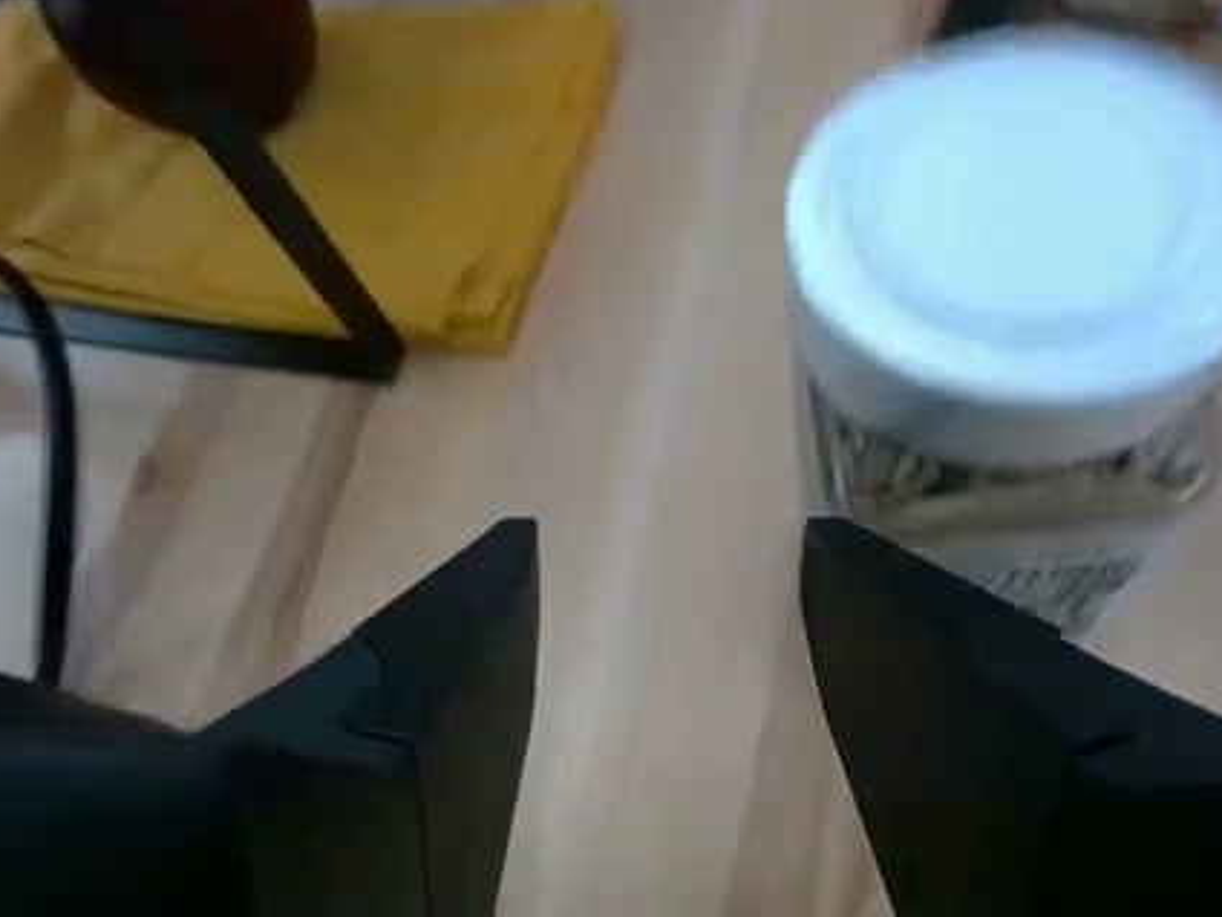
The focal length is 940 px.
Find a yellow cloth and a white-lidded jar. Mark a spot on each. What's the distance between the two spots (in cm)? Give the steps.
Yellow cloth: pixel (433, 142), depth ≈ 26.2 cm
White-lidded jar: pixel (1044, 209), depth ≈ 8.8 cm
Offset in the image plane ≈ 9.9 cm
Depth offset = 26.2 - 8.8 = 17.4 cm
Total distance = √(offset in the image plane² + depth offset²) = √(9.9² + 17.4²) = 20.0 cm
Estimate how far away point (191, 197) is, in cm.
27.5
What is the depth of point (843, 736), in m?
0.090
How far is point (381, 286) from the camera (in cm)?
23.6
